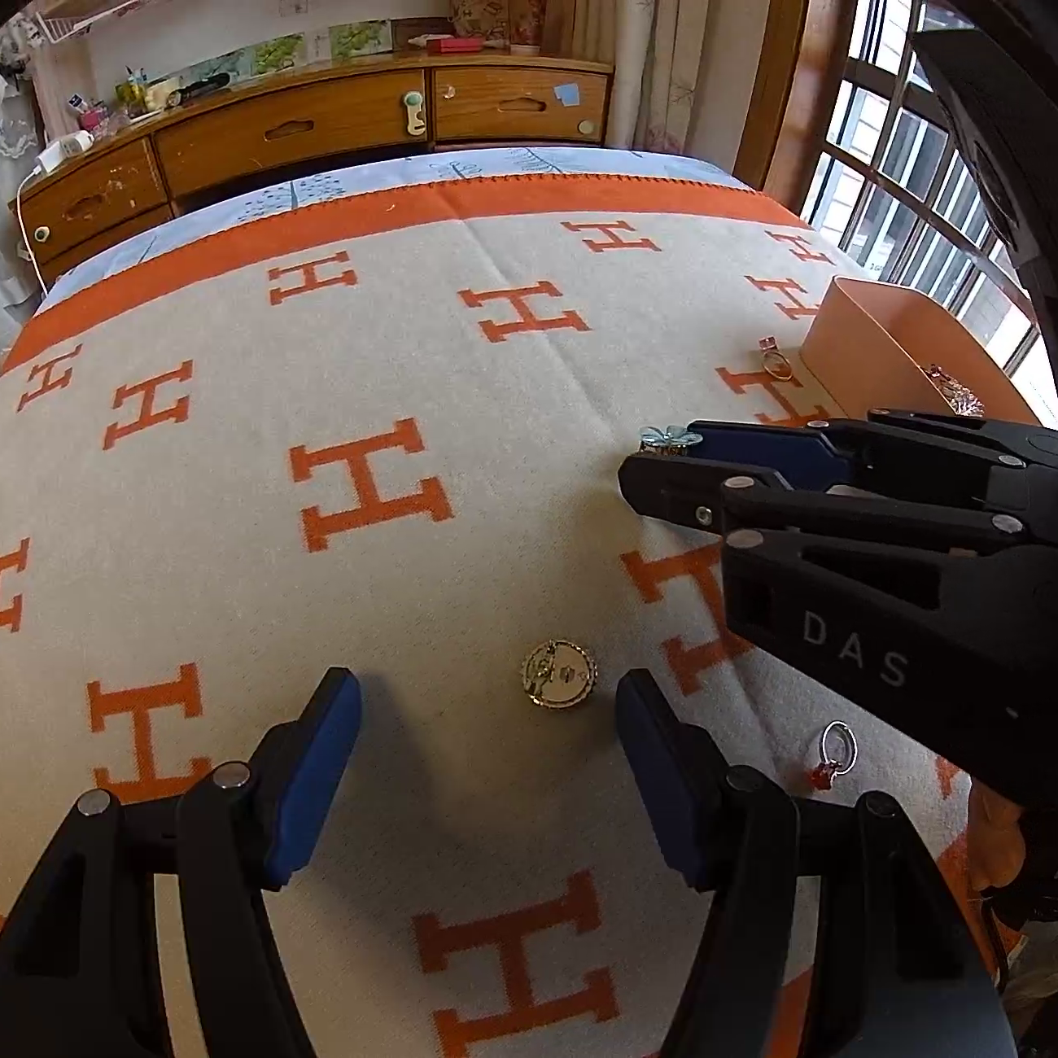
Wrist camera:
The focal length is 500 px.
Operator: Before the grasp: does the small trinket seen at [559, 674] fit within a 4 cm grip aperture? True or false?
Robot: True
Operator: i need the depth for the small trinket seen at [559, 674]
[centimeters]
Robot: Roughly 12 cm
